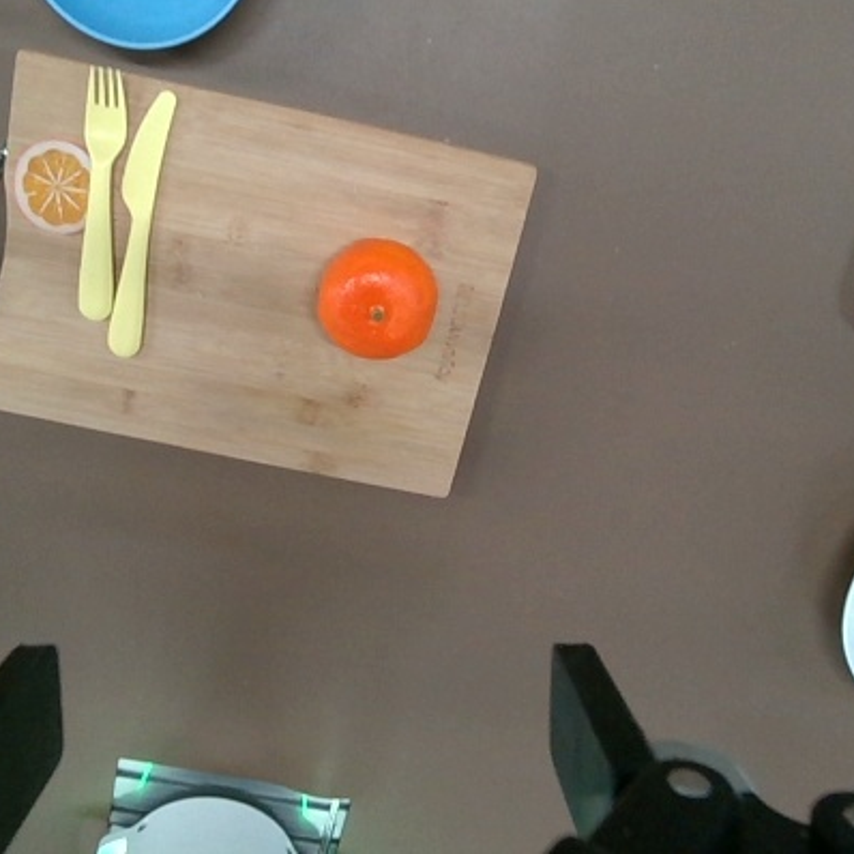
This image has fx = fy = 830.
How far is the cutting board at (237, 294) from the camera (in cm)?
55.6
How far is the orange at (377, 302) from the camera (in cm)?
50.6
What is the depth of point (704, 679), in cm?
65.2
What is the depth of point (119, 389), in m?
0.564
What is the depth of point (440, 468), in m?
0.584
